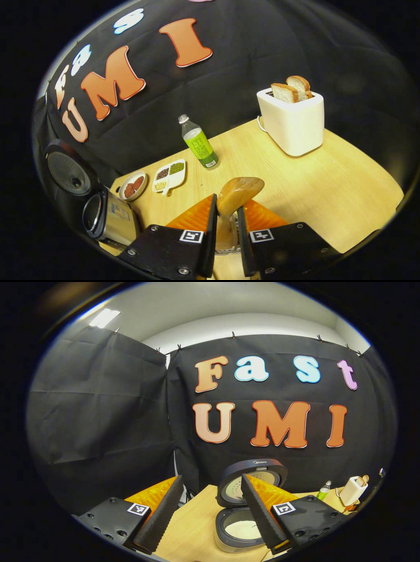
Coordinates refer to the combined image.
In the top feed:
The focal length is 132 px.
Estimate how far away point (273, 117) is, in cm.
32.9
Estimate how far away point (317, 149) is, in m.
0.306
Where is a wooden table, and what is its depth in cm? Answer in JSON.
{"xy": [331, 184], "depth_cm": 20.4}
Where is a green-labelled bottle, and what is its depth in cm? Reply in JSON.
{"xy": [199, 143], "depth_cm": 36.0}
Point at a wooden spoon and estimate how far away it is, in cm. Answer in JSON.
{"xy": [240, 193], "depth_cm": 10.7}
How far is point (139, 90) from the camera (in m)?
0.448
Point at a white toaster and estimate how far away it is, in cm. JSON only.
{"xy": [294, 122], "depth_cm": 25.5}
